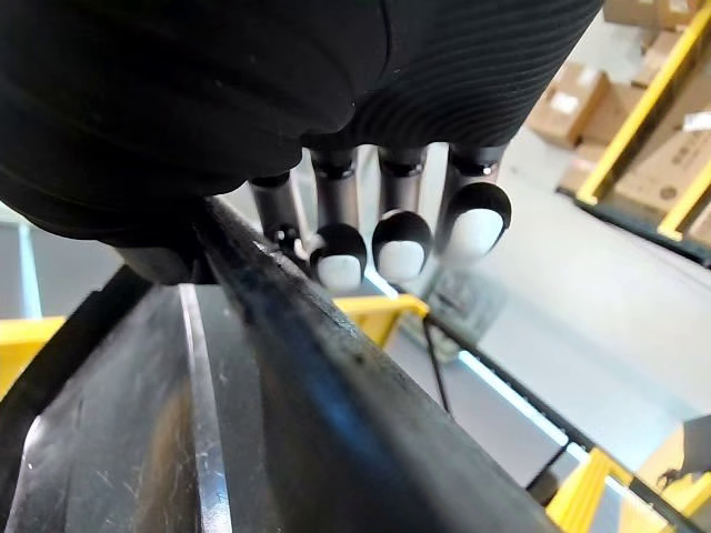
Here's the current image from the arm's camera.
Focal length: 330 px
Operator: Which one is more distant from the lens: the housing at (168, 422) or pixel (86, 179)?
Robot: The housing at (168, 422).
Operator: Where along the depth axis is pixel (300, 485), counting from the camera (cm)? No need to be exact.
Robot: 6 centimeters.
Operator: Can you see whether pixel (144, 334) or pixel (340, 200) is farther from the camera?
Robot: Pixel (340, 200).
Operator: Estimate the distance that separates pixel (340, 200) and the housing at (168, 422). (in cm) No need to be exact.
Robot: 9 centimeters.
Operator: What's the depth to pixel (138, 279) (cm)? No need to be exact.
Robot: 11 centimeters.
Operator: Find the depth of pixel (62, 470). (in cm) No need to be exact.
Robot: 11 centimeters.
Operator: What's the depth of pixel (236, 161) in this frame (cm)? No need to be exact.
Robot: 6 centimeters.
